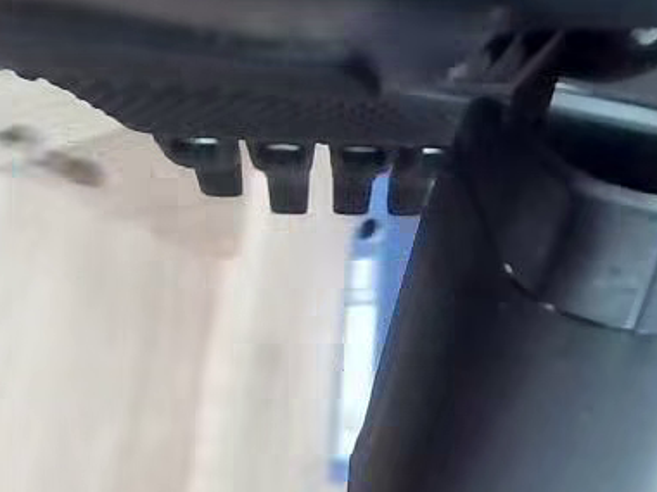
Checking point (481, 133) against point (377, 119), the one with less depth is point (481, 133).
The vector from point (286, 114) to point (33, 9) has a length of 4.1cm.
The nearer to the camera, of point (213, 4) and point (286, 114), is point (213, 4).
The photo places point (33, 9) at a depth of 4.9cm.
Taking depth into account, point (481, 133) and point (536, 94) are 0.6cm apart.
